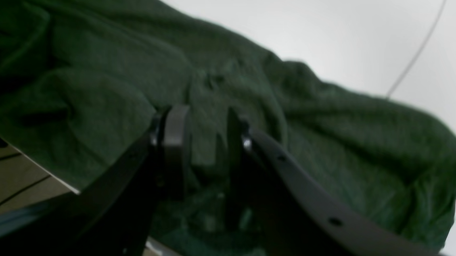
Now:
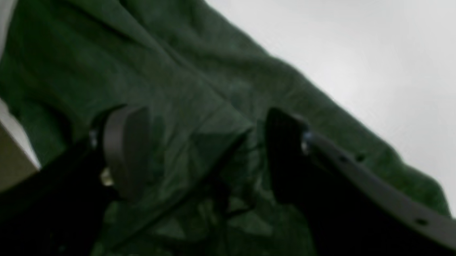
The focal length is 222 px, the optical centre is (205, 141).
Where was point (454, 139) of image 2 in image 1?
[311, 35]
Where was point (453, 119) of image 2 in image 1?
[308, 21]
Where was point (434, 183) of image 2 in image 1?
[303, 64]
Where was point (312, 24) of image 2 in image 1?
out of view
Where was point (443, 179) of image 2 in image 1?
[310, 63]
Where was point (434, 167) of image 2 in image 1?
[303, 56]
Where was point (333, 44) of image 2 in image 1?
out of view
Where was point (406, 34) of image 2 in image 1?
out of view
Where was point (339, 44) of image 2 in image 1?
out of view
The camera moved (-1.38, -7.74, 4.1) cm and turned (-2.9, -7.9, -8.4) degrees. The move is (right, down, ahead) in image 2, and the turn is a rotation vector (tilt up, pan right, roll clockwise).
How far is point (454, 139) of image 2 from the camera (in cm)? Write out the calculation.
In image 1: (311, 35)
Lens distortion: too large to triangulate
Depth by eye ~ 11.6 cm
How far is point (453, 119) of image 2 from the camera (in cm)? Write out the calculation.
In image 1: (308, 21)
Lens distortion: too large to triangulate
Depth by eye ~ 11.6 cm
